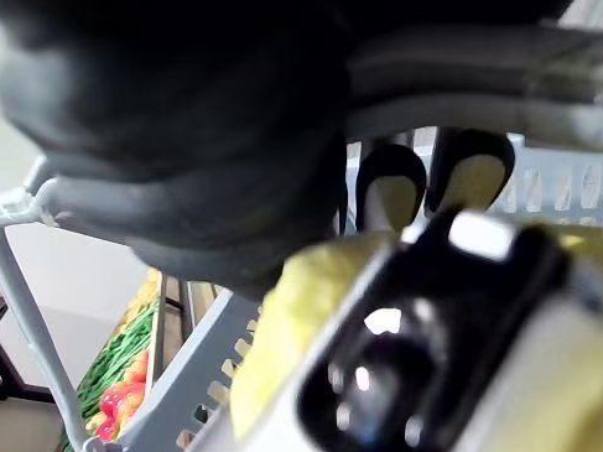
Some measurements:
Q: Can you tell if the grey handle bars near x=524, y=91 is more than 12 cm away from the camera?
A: no
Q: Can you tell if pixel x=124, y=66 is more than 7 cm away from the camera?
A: no
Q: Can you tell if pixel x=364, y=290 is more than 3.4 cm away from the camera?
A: yes
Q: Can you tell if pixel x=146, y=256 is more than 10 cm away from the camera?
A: no
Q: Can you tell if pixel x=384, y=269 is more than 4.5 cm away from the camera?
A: yes
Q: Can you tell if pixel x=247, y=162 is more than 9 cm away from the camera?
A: no
